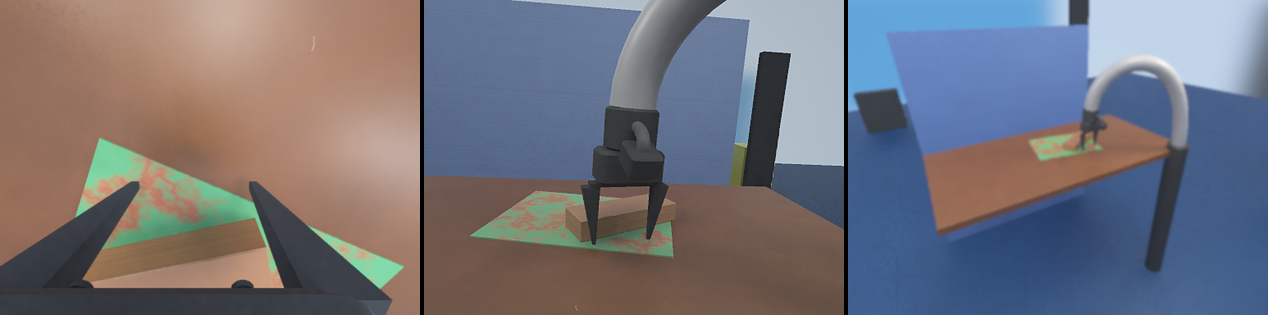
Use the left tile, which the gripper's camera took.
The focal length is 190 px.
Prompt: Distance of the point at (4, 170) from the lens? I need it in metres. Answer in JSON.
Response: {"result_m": 0.135}

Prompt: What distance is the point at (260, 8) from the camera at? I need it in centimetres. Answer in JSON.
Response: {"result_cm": 10.7}

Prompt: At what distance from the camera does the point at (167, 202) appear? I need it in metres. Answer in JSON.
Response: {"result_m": 0.146}

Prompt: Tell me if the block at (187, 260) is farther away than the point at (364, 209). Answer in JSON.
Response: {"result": false}

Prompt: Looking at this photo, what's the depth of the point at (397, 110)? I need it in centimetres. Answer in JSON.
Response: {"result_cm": 12.9}

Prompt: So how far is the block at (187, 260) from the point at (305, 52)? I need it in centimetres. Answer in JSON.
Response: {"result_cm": 15.3}

